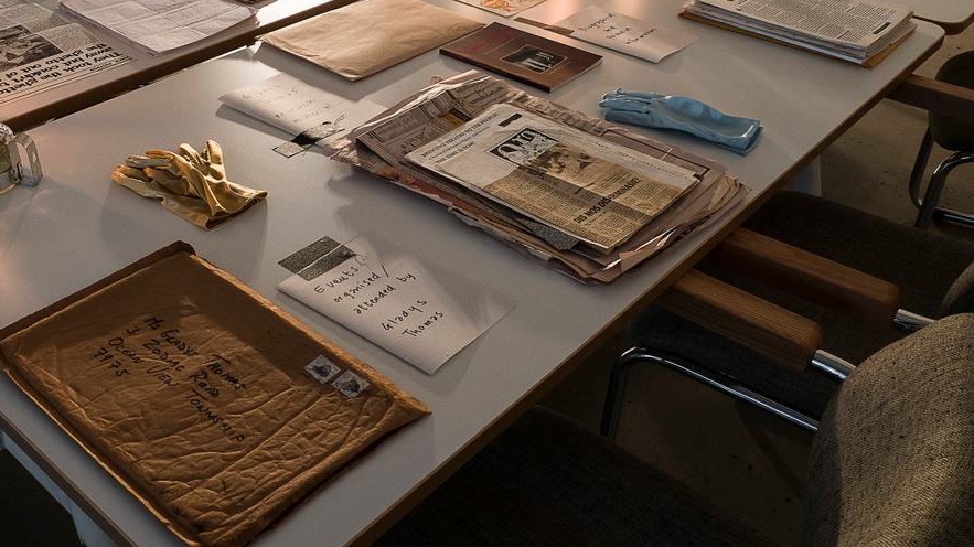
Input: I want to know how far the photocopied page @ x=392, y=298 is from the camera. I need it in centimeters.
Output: approx. 119 centimeters
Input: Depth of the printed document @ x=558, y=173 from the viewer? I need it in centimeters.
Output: approx. 134 centimeters
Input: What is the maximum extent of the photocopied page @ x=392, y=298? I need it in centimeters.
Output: approx. 20 centimeters
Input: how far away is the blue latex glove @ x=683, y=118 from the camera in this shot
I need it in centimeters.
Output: approx. 146 centimeters
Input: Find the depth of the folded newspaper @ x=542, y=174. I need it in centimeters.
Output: approx. 134 centimeters
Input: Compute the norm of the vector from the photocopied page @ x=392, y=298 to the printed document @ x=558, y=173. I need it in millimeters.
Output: approx. 257 millimeters
